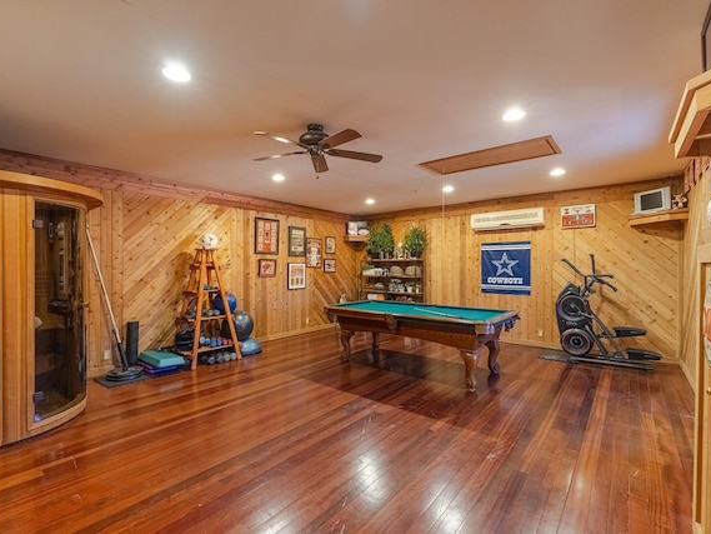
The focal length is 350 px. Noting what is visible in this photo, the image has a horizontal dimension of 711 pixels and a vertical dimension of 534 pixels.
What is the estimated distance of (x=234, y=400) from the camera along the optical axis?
12.2 feet

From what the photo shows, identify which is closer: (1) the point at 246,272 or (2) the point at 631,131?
(2) the point at 631,131

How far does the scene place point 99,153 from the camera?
3.99 metres

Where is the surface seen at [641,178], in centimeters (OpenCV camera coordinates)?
(424, -131, 531)

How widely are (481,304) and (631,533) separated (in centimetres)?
524

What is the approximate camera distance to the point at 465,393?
3.96 meters

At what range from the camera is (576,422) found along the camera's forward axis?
10.8ft

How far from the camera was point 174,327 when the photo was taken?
546cm

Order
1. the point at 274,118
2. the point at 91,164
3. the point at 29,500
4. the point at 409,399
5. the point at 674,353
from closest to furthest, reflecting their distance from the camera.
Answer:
1. the point at 29,500
2. the point at 274,118
3. the point at 409,399
4. the point at 91,164
5. the point at 674,353

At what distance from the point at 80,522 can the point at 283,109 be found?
3.02m

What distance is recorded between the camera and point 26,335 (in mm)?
2874

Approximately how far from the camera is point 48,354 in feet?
10.6

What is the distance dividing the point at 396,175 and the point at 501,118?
2.07 meters

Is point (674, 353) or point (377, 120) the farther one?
point (674, 353)

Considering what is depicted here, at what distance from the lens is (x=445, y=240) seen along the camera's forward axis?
7.53 m

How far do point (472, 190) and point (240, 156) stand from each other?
388 centimetres

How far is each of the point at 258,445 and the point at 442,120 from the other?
3156 mm

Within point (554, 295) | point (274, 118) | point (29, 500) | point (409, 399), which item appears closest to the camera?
point (29, 500)

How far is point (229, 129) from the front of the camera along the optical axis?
329 centimetres

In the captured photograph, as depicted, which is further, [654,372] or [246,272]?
[246,272]

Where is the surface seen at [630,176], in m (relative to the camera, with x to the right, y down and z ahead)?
(4.00, -1.31, 5.22)

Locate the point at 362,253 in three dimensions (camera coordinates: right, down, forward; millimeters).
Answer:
(181, -348, 8951)

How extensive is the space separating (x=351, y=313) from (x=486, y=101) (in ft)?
10.3
